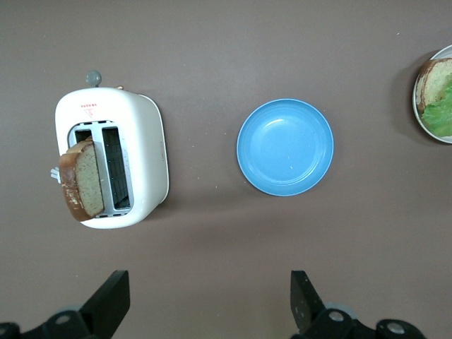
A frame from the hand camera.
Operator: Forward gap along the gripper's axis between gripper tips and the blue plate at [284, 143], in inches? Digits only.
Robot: 16.5
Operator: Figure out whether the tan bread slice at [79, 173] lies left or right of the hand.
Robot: left
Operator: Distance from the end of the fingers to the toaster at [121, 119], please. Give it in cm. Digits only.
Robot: 32.1
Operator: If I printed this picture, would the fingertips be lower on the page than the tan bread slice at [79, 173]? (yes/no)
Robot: Yes.
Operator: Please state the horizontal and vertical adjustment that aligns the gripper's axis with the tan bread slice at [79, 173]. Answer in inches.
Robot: left: 7.4, then up: 1.7
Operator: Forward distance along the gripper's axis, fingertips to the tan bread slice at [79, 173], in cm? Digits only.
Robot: 20.3
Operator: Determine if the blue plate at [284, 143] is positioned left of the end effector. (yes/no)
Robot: No.
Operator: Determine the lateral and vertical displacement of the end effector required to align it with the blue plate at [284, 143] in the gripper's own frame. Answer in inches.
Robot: right: 5.0, then up: 3.4
